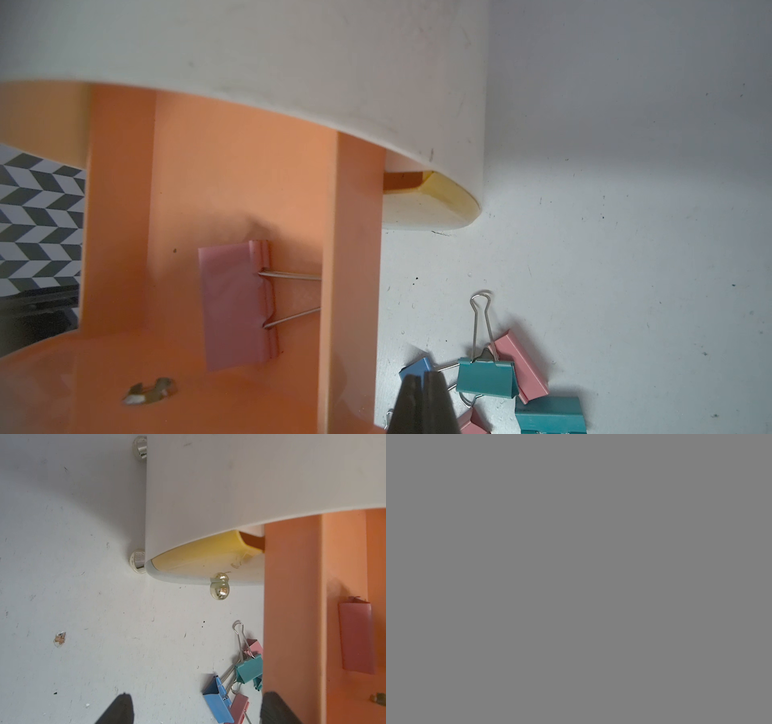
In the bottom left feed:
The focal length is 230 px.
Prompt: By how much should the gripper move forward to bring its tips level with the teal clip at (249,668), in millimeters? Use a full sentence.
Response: The gripper's remaining advance to be level with the teal clip at (249,668) is 185 mm.

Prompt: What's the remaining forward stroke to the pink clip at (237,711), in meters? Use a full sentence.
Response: The remaining forward travel before the fingers are even with the pink clip at (237,711) is 0.152 m.

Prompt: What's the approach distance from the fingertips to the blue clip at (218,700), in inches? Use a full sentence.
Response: To be level with the blue clip at (218,700), the gripper must still advance 5.2 in.

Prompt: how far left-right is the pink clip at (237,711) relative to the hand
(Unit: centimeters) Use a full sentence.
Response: The arm's lateral step to align the jaws with the pink clip at (237,711) is 7.8 cm to the right.

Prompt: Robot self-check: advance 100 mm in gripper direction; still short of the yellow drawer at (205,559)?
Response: Nope.

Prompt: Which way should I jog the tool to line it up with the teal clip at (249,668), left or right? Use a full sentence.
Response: Aligning the TCP with the teal clip at (249,668) requires a shift to the right.

